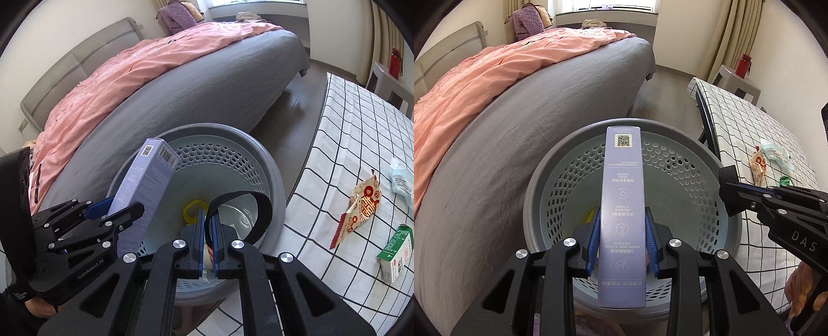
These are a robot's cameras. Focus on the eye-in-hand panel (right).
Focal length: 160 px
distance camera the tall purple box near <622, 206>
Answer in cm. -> 10.9cm
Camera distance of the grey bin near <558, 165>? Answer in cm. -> 20.3cm
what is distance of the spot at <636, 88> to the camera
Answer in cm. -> 70.0cm
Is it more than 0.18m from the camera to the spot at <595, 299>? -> nope
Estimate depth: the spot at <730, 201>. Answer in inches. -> 4.5in
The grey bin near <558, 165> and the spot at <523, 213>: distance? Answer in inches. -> 3.2in
